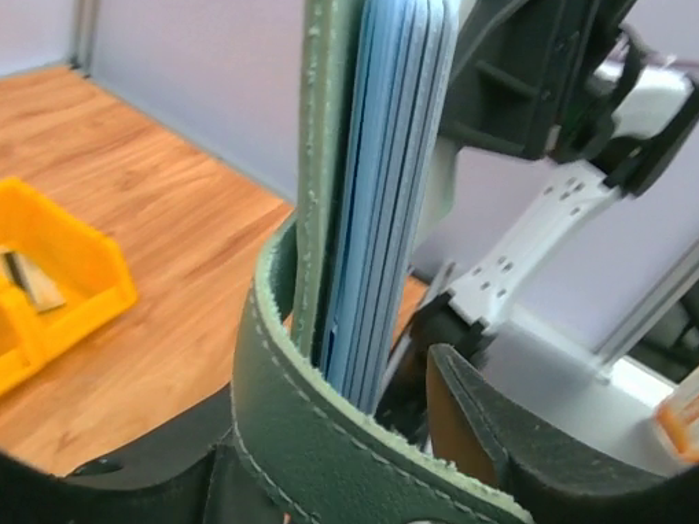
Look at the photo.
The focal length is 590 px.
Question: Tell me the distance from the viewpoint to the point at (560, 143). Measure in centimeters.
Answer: 34cm.

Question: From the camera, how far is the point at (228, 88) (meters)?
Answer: 0.98m.

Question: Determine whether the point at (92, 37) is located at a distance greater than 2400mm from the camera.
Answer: No.

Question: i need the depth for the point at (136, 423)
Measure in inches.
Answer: 22in.

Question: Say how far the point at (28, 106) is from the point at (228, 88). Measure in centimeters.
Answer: 30cm.

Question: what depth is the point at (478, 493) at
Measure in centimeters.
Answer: 7cm.

